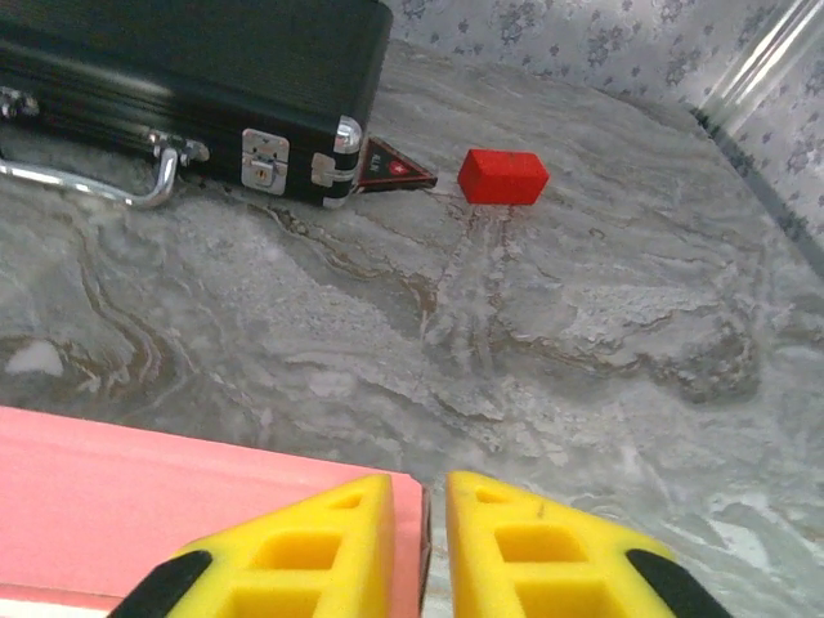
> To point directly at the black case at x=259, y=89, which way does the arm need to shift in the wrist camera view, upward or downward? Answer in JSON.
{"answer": "up"}
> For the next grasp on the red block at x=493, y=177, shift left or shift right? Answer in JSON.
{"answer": "right"}
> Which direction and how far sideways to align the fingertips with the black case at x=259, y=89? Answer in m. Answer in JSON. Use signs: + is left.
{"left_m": 0.088}
